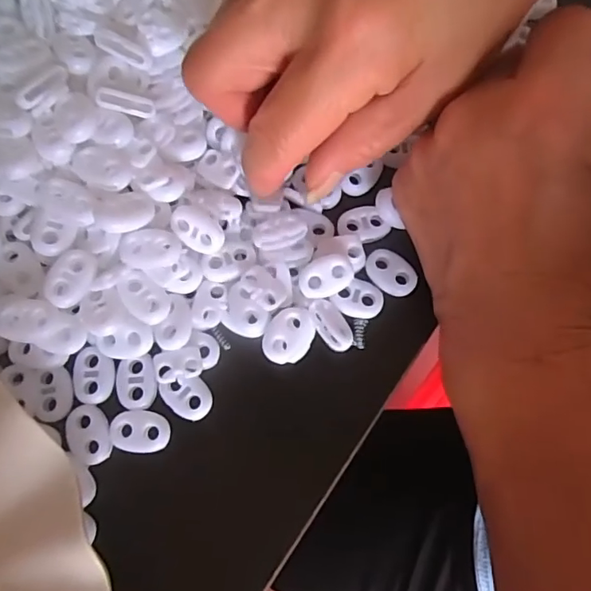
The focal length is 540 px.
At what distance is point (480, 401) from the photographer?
0.185 metres

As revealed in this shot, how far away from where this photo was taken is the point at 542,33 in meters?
0.172

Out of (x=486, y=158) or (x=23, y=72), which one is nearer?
(x=486, y=158)

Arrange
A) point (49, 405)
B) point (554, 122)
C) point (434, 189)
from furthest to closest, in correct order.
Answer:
1. point (49, 405)
2. point (434, 189)
3. point (554, 122)

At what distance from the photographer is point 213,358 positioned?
213mm

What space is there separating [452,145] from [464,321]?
6.1 cm

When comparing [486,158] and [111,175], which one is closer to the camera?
[486,158]

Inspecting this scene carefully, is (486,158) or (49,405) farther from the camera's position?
(49,405)

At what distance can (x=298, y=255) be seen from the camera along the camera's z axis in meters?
0.214

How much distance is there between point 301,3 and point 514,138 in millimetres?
74

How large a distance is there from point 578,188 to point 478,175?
29 mm

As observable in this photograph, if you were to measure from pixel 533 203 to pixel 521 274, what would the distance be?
0.91 inches

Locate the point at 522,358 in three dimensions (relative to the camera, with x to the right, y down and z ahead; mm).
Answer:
(75, 21, 176)

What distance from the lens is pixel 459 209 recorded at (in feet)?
0.591

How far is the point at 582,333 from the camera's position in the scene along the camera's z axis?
0.556 ft

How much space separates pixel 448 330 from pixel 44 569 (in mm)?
163

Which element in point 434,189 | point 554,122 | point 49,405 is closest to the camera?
point 554,122

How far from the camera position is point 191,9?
8.76 inches

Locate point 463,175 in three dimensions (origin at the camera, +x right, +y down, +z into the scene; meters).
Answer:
(0.054, -0.039, 0.173)

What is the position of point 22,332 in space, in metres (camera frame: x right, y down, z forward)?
(-0.098, 0.013, 0.192)

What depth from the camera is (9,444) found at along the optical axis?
18.8cm

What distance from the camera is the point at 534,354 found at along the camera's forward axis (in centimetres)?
17.4
